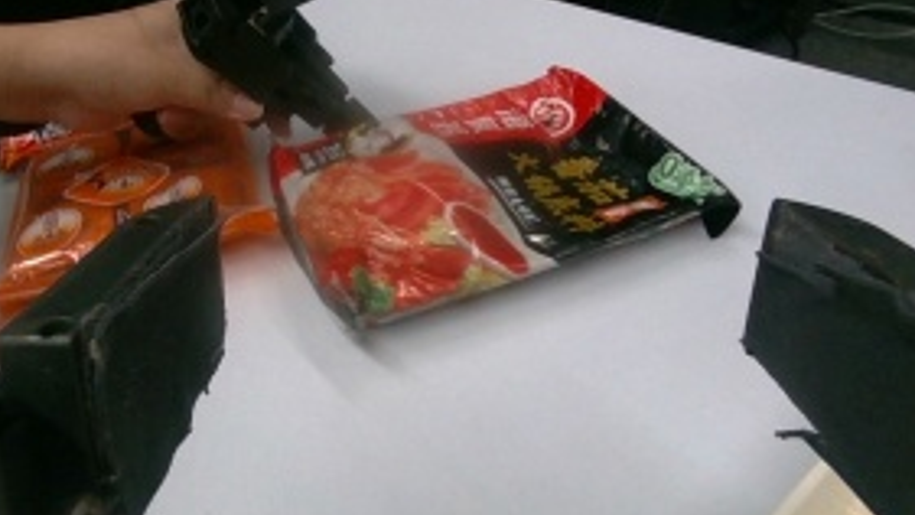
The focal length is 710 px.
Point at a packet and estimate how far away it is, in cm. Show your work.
Position in the image: (447, 200)
Edge pixels: (292, 242), (667, 142)
Apparent size = sqrt((667 - 292)^2 + (242 - 142)^2) = 388 px
Real size ≈ 19.4 cm
Depth = focal length * real size / apparent size = 710 * 19.4 / 388 = 35.5 cm
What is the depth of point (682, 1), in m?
1.611
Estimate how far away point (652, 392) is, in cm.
27.6
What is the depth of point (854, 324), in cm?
7.8
